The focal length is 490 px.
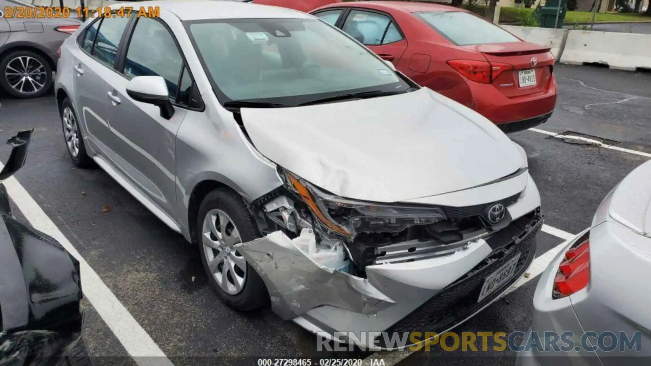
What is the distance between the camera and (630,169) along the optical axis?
5.00 meters

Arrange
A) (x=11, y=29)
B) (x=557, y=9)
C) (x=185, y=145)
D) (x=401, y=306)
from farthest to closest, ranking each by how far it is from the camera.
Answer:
(x=557, y=9) → (x=11, y=29) → (x=185, y=145) → (x=401, y=306)

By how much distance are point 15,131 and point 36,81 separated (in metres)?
1.96

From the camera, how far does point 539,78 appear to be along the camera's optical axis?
4.92m

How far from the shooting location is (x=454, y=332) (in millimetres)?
2689

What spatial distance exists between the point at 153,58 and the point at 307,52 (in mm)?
1043

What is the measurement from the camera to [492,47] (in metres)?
4.80

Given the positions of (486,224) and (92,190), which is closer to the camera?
(486,224)

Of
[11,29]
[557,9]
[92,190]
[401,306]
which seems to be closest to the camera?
[401,306]

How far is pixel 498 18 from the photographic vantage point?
76.6ft

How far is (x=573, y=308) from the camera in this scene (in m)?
1.62

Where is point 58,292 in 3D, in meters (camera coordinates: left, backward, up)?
(0.86, -1.58, -0.35)

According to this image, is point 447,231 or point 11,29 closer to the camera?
point 447,231

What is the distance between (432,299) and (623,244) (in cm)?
77

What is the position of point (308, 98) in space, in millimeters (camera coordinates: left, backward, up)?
(101, -2899, 500)

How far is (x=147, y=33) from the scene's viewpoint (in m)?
3.44

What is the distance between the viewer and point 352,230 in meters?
2.10

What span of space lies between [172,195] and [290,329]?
109cm

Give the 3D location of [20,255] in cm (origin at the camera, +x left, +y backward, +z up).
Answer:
(98, -157, -23)

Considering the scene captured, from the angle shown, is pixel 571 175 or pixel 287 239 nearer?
pixel 287 239

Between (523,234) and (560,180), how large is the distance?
2.74 m

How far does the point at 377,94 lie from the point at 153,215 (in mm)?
2042

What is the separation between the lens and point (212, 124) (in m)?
2.65
